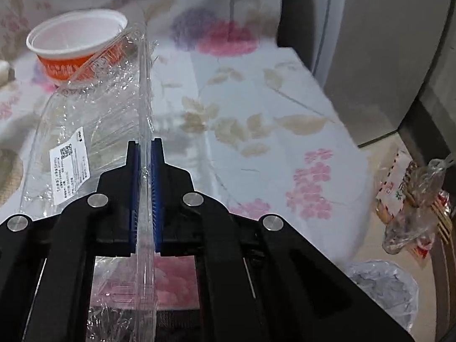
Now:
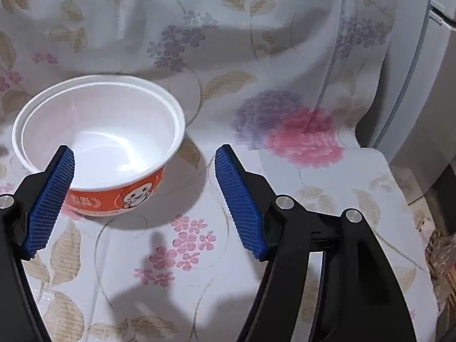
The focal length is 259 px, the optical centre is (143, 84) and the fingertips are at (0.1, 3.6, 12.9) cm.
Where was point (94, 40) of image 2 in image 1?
out of view
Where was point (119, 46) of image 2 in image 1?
out of view
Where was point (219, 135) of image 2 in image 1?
[162, 45]
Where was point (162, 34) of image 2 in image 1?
out of view
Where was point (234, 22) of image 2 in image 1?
out of view
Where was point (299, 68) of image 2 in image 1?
out of view
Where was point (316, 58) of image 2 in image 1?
out of view
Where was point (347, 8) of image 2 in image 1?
out of view
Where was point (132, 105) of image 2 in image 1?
[99, 26]
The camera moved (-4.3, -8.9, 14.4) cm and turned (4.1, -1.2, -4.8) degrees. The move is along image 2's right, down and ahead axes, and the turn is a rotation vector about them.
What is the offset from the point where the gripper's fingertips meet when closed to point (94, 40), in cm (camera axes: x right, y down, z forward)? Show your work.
In image 1: out of view, so can't triangulate
Estimated depth ≈ 24.5 cm
Right of the camera ≈ -4.7 cm
Down from the camera ≈ -4.3 cm
Offset = (right, down, depth) - fingertips = (-4.7, -4.3, 24.5) - (0.1, 3.6, 12.9) = (-4.8, -7.9, 11.6) cm
Between the fingers? no
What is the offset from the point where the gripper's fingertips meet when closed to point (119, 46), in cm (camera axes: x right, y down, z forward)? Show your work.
In image 1: out of view, so can't triangulate
Estimated depth ≈ 24.8 cm
Right of the camera = (x - centre x) * depth / focal length = (119 - 143) * 24.8 / 259 = -2.3 cm
Down from the camera = (y - centre y) * depth / focal length = (46 - 84) * 24.8 / 259 = -3.6 cm
Offset = (right, down, depth) - fingertips = (-2.3, -3.6, 24.8) - (0.1, 3.6, 12.9) = (-2.4, -7.2, 11.9) cm
Between the fingers? no
